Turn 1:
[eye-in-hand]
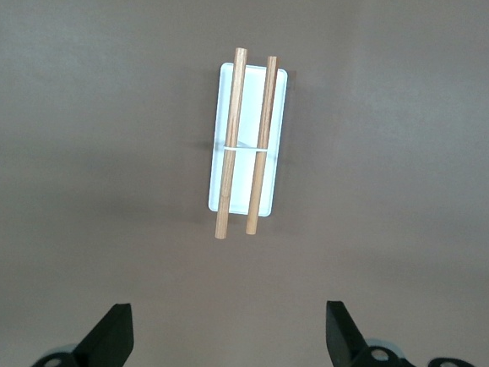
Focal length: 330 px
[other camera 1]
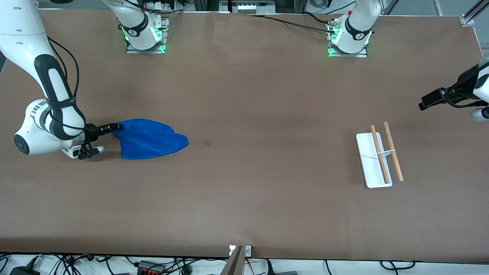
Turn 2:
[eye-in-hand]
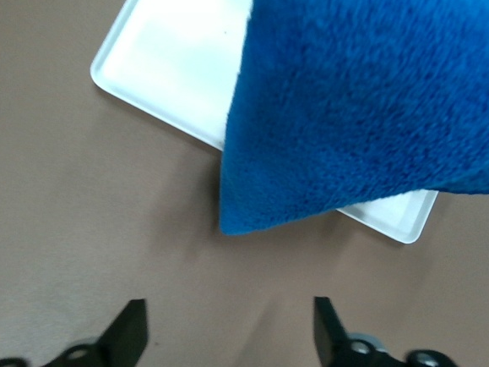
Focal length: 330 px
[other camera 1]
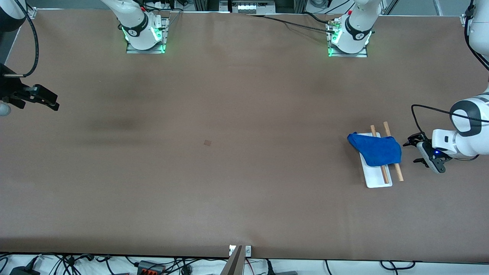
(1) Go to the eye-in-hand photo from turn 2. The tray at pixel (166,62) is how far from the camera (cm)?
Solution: 20.1 centimeters
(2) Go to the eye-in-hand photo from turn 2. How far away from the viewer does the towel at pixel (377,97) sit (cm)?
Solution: 8.2 centimeters
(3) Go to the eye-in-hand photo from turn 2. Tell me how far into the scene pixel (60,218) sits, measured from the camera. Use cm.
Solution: 19.3 centimeters
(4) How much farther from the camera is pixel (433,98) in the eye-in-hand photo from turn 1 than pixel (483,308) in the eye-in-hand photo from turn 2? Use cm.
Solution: 27.3 centimeters
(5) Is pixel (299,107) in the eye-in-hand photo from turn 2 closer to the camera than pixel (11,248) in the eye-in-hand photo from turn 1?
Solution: yes
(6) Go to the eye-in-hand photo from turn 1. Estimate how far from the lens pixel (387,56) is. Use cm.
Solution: 50.9 centimeters
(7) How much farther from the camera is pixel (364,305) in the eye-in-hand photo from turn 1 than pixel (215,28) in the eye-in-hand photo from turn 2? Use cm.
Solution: 38.1 centimeters
